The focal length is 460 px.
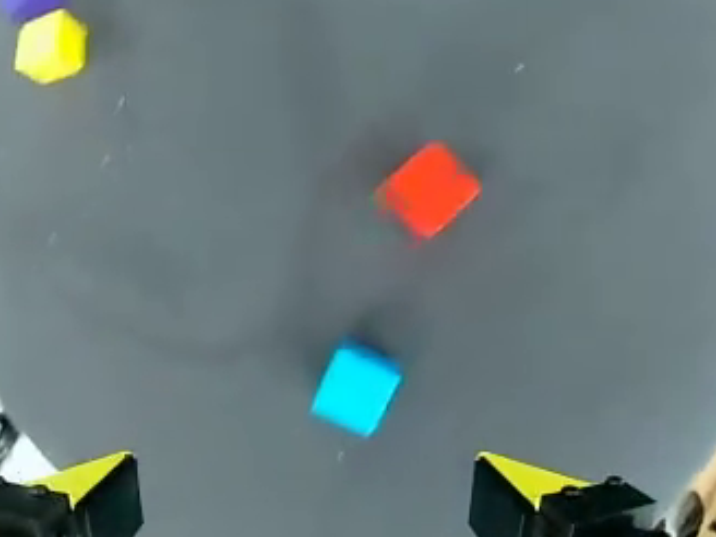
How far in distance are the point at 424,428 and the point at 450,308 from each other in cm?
6.4

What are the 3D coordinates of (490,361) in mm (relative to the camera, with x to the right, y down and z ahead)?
(68, 46, 226)

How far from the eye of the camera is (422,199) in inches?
7.63

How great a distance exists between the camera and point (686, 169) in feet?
0.731

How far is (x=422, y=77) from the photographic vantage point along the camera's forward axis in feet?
0.735

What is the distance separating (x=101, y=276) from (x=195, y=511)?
14.7cm

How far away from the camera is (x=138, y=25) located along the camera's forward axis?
0.225 metres

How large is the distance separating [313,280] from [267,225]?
0.036m

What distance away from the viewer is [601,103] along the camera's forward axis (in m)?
0.223

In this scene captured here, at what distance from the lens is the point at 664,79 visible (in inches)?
8.75

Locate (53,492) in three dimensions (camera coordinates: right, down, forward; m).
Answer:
(-0.058, 0.042, 0.067)

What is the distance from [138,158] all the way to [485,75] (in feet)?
0.627

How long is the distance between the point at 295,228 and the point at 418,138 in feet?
0.249

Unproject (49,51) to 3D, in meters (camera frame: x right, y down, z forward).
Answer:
(-0.169, -0.126, 0.195)

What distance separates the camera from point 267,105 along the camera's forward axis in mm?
225

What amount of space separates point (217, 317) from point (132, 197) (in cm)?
8.2

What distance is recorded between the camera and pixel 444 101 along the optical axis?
224 mm

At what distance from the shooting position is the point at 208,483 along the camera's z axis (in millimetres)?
230
